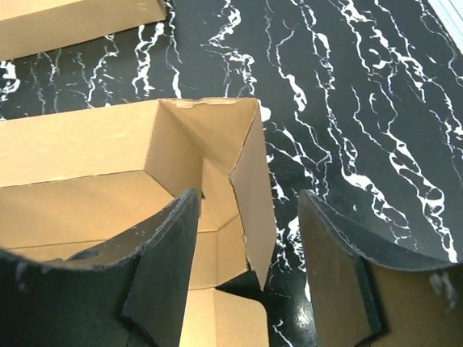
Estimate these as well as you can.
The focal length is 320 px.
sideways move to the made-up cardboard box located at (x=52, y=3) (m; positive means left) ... 0.245
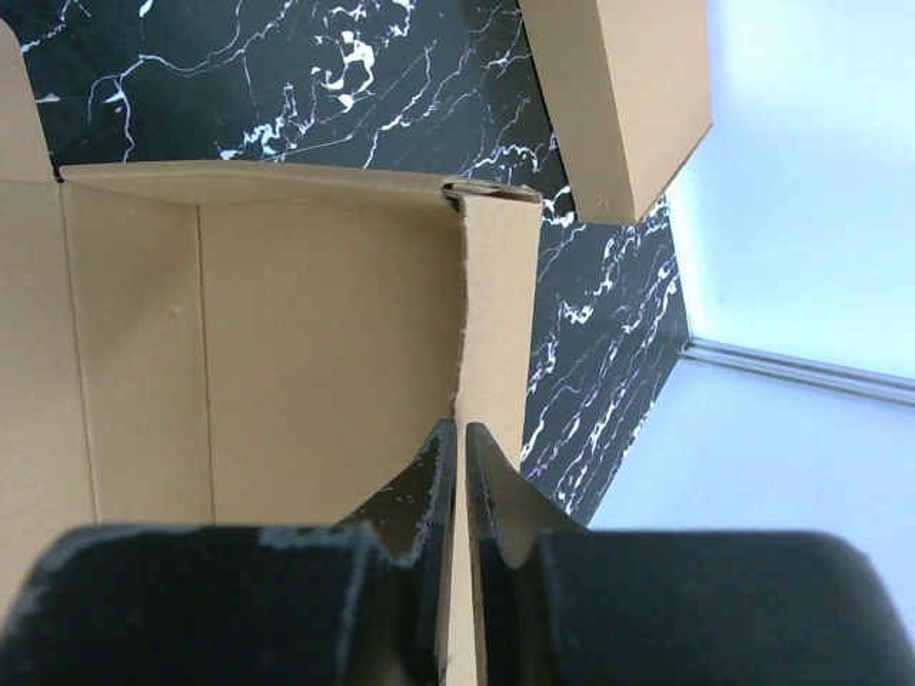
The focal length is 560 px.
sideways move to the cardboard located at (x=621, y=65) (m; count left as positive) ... -0.122
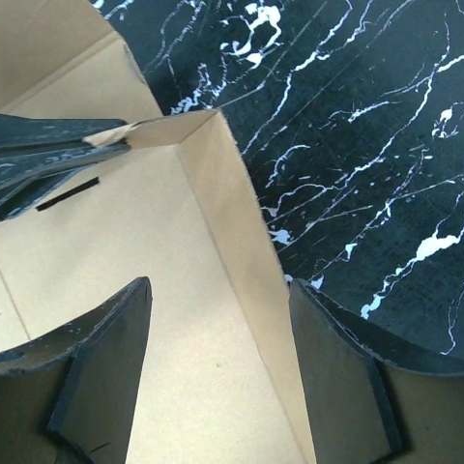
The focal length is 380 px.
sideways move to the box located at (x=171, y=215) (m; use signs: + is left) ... 0.032
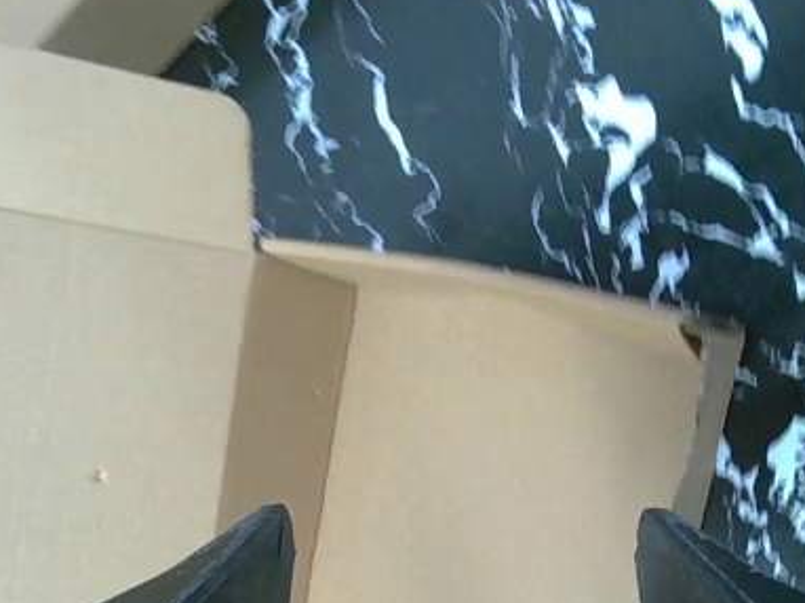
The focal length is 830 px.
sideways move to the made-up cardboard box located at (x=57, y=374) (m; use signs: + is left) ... 0.159
